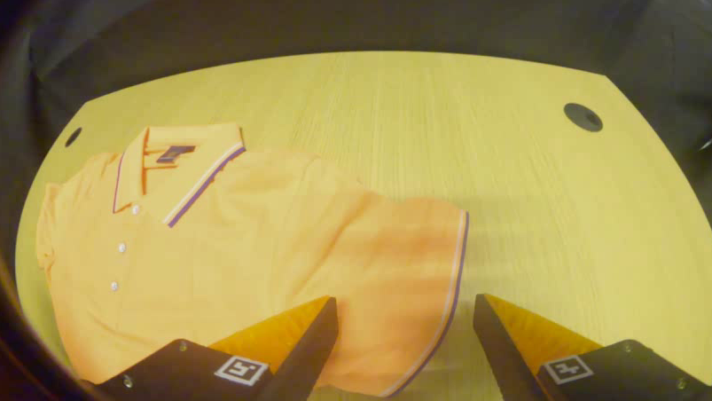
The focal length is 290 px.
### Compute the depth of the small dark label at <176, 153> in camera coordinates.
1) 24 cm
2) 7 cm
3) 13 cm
1) 24 cm

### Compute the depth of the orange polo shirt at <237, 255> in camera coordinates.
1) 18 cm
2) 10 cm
1) 18 cm

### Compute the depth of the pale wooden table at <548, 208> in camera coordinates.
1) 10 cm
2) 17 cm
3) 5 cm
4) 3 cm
2) 17 cm

